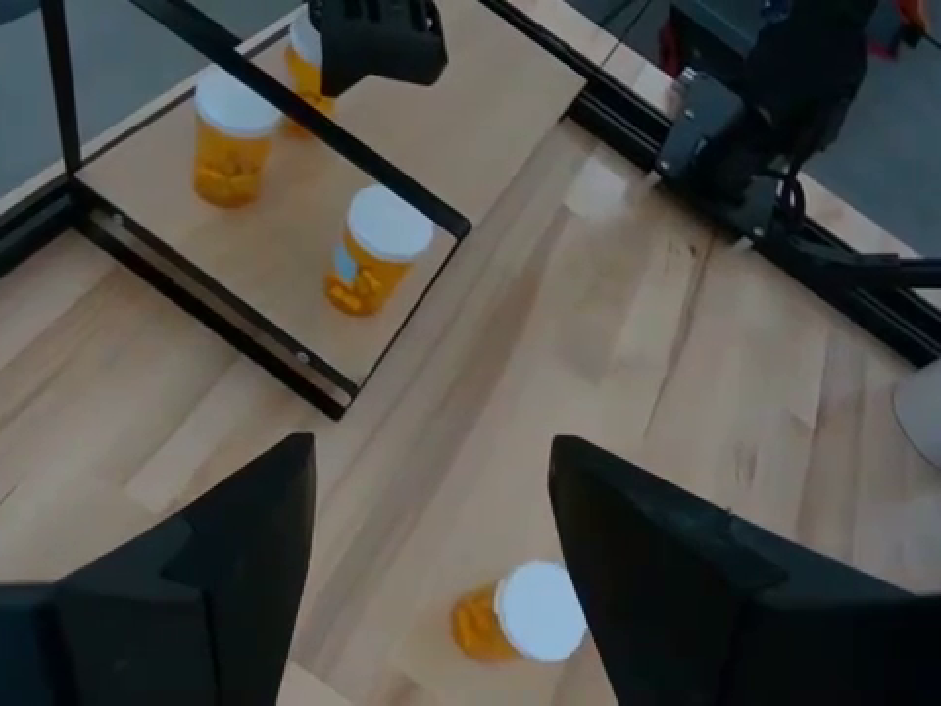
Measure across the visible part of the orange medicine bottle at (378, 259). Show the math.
Real size ~ 3.8 cm
Opposite edges: (343, 234), (402, 277)
Size in the image = sqrt((402 - 343)**2 + (277 - 234)**2) = 73 px
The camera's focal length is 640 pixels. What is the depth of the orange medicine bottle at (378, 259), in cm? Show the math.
Depth = focal length * real size / size in the image = 640 * 3.8 / 73 = 33.3 cm
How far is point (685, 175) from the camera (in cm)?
59.7
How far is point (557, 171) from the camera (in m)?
0.568
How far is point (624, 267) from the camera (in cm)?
53.7
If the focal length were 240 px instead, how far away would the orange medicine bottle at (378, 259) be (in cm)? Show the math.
Depth = focal length * real size / size in the image = 240 * 3.8 / 73 = 12.5 cm
